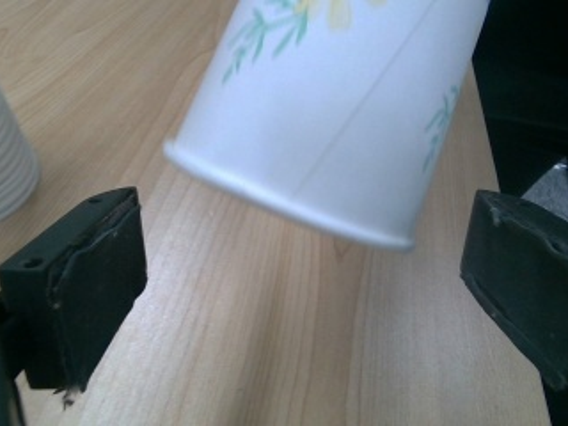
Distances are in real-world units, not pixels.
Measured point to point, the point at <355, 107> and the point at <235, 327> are 5 inches apart.
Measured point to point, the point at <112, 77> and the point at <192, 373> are 9 inches apart.
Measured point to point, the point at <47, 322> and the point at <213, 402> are 4 inches apart.
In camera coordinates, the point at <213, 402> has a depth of 6 inches.
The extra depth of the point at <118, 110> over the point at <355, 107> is 7 inches.
